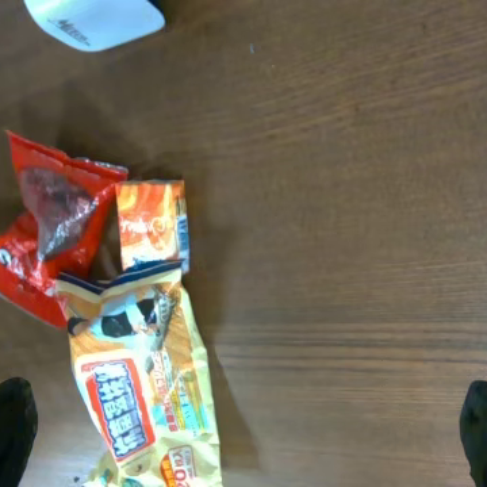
If this photo were rotated 90 degrees clockwise, would the red snack packet seen at (x=48, y=245) be above or below the orange packet seen at (x=152, y=204)?
Answer:
above
Turning the photo 90 degrees so its right edge becomes the bottom, would the red snack packet seen at (x=48, y=245) be below or above the gripper?
Answer:
above
A person stands in front of the camera, facing it. Which of their hands, left or right, is nearer to the orange packet seen at (x=152, y=204)?
Answer:
right
